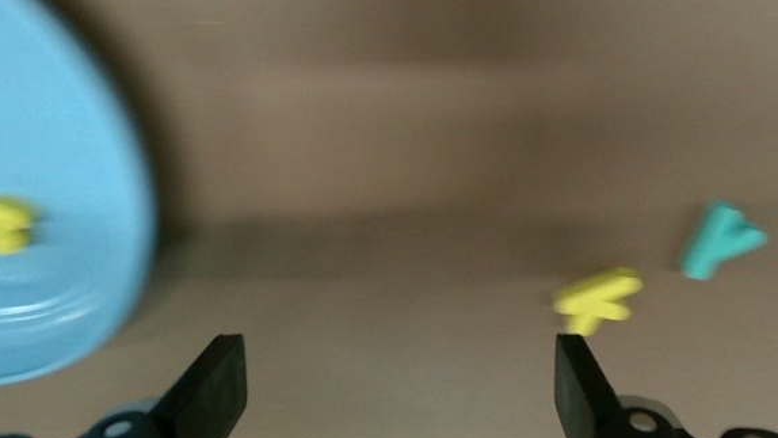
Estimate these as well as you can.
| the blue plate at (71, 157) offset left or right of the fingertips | left 130 mm |
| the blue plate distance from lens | 201 mm |
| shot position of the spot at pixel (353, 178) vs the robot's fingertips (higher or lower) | higher |
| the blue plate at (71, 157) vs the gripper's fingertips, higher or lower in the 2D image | higher |
